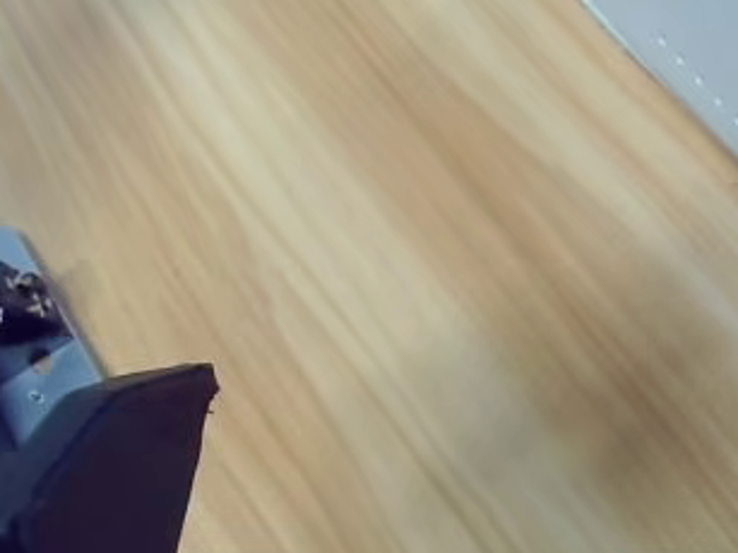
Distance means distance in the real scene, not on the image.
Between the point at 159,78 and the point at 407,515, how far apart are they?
0.793ft

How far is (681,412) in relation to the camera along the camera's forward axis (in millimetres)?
257

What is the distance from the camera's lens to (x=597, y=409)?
266 mm

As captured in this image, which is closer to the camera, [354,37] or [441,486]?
[441,486]

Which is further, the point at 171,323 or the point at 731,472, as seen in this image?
the point at 171,323

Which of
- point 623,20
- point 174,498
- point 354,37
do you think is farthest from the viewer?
point 354,37

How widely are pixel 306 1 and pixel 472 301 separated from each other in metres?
0.18

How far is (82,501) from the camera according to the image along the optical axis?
0.09 meters

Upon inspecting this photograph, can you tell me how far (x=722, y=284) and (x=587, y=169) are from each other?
76 millimetres

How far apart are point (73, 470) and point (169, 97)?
0.31 metres

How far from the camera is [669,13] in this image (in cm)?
28.7

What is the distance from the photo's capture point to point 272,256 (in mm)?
326

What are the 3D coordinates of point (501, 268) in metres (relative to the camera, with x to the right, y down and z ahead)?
(0.055, -0.004, 0.299)

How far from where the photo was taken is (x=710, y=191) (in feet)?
0.96

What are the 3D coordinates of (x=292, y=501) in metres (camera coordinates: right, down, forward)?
(-0.031, 0.089, 0.280)

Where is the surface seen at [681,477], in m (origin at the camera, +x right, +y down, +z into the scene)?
(0.117, 0.074, 0.248)

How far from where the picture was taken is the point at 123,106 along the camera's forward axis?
14.86 inches

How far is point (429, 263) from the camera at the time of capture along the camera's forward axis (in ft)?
1.01

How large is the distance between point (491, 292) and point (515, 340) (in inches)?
0.92

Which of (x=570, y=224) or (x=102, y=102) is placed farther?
(x=102, y=102)

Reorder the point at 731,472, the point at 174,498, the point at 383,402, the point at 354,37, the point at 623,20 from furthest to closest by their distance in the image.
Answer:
1. the point at 354,37
2. the point at 623,20
3. the point at 383,402
4. the point at 731,472
5. the point at 174,498

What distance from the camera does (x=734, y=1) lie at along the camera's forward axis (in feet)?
0.81

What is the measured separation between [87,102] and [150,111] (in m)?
0.03
